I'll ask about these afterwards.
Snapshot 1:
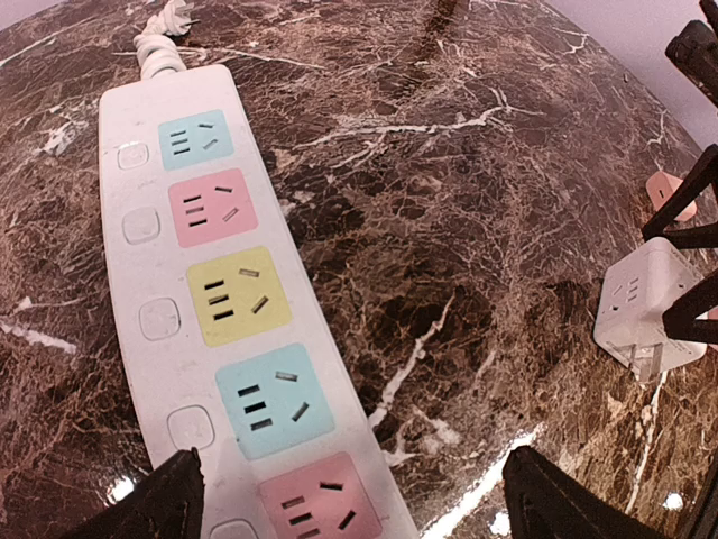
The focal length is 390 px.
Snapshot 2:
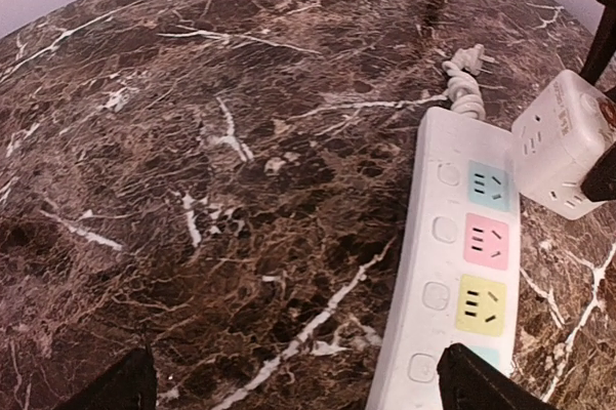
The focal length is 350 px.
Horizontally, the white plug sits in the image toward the right.
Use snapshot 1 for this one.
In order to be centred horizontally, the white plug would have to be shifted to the left.
